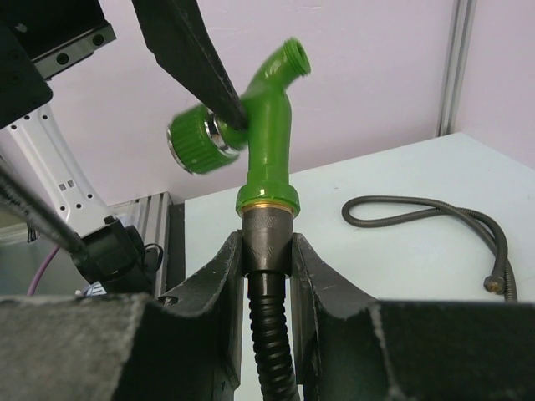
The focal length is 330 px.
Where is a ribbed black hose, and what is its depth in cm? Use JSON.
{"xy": [500, 279], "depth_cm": 43.2}
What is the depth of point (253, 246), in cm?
13.3
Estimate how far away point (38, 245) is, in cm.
69.3
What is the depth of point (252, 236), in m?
0.135
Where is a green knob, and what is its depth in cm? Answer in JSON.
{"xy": [197, 145], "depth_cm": 17.4}
